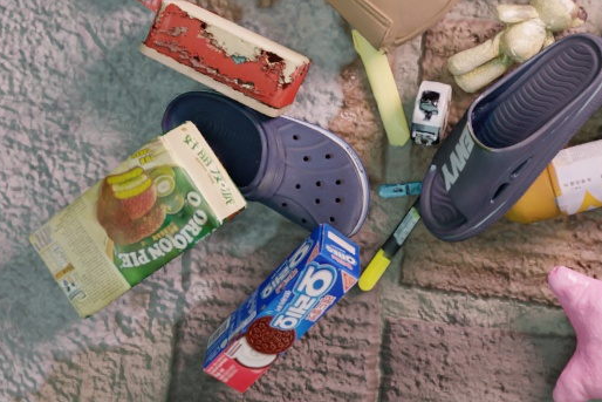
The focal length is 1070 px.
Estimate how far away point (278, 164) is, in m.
1.111
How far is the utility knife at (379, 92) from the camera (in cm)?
117.9
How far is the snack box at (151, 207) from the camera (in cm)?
115.3
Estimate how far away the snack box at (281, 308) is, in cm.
115.0
